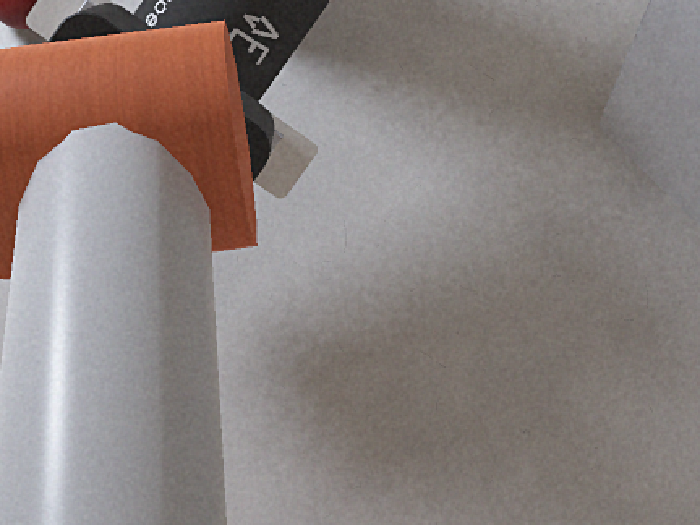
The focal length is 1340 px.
The range from the camera to point [320, 180] is 0.822 metres.
Point [658, 145] appears at a camera distance of 0.773 metres.
As far as I can tell, point [363, 310] is 0.800 metres from the camera.
From the lens, point [281, 156] is about 0.626 metres away.
Of point [397, 85] and point [145, 362], the camera is closer to point [145, 362].
